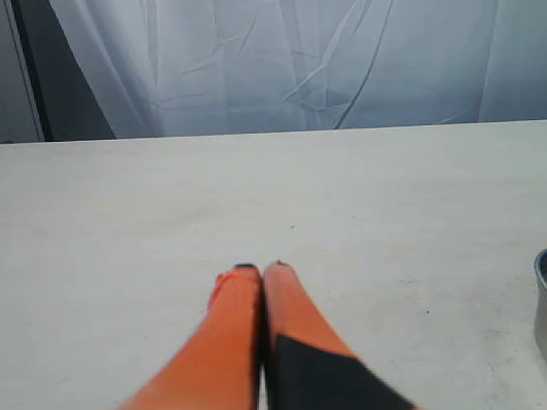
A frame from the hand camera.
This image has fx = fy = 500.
The point at [546, 14] appears at a camera distance of 0.725 m.
When the point at [484, 92] and the point at [306, 216] are compared by camera distance, the farther is the point at [484, 92].
Relative to the camera, the point at [268, 284] sits at a depth of 0.105 m.
In the comparison between the point at [205, 395] and the point at [142, 246], the closer to the camera is the point at [205, 395].
By my estimate, the point at [393, 216] is 0.515 m from the camera.
In the real scene, the point at [484, 92] and the point at [306, 216] are separated by 0.436 m, point to point.
